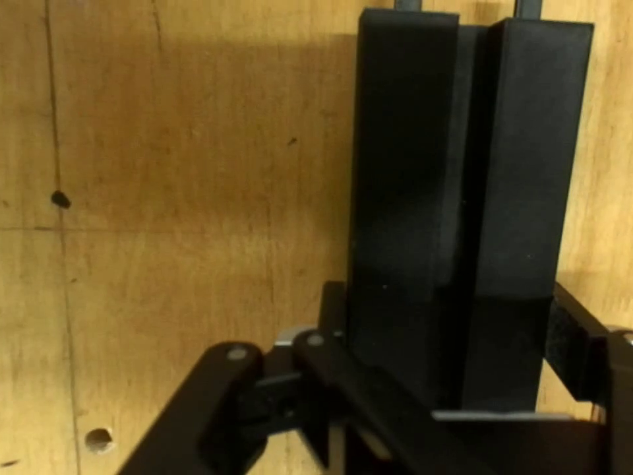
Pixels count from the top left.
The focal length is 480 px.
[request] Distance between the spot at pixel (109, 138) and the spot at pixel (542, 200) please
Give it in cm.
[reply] 14.1 centimetres
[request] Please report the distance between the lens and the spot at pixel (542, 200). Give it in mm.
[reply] 135 millimetres
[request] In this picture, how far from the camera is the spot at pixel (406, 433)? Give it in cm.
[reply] 8.1 centimetres
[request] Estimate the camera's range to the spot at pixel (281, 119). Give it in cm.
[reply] 16.9 centimetres
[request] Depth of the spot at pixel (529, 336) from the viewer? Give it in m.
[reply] 0.146 metres
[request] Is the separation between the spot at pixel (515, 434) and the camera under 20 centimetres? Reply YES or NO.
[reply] YES
